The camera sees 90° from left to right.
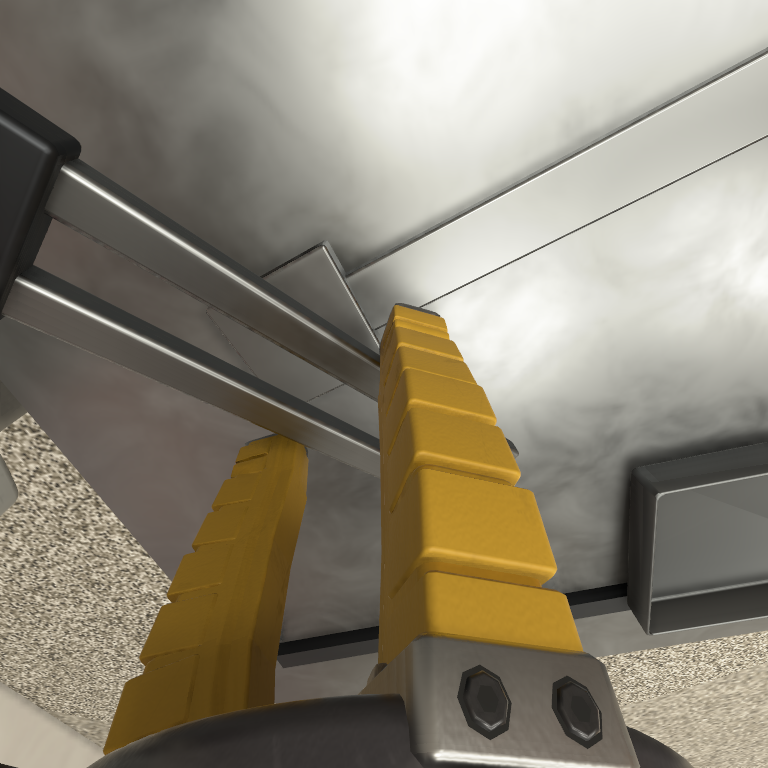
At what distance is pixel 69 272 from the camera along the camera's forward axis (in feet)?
0.685

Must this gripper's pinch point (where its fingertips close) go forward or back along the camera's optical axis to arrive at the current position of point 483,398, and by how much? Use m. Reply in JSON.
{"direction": "back", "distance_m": 0.066}

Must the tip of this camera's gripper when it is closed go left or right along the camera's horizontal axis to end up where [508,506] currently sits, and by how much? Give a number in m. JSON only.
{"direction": "right", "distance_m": 0.019}

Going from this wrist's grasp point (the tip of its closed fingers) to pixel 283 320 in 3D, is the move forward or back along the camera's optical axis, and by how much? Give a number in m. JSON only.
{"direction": "back", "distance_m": 0.032}

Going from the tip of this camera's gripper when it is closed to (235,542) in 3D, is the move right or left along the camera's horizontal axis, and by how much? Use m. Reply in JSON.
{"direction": "left", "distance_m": 0.036}

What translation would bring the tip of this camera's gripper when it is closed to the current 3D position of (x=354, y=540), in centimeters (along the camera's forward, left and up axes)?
(18.1, 2.2, -11.2)

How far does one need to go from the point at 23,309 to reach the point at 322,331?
0.072m

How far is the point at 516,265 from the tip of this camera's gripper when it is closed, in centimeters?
13.6

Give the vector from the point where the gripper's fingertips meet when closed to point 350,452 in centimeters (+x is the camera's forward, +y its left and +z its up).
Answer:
(0.4, 1.0, -0.8)

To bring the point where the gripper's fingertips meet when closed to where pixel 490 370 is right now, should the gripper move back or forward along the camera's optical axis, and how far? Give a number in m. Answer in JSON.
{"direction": "forward", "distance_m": 0.106}

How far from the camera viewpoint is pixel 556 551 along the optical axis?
13.23 inches

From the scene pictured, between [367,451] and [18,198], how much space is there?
0.115 m

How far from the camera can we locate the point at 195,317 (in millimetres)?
223

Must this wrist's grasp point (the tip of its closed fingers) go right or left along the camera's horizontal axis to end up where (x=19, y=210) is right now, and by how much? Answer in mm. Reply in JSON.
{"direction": "left", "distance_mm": 71}

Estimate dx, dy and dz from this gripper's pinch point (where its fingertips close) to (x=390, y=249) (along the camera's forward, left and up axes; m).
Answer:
(0.065, -0.006, 0.090)

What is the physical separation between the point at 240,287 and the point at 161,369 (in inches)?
1.37

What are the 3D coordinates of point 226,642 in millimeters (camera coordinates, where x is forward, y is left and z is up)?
(79, 32, -53)

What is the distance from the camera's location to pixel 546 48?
0.554 ft

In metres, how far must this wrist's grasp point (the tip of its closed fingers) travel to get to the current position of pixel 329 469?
0.154

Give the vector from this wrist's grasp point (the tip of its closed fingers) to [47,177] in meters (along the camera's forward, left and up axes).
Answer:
(-0.063, 0.064, 0.059)
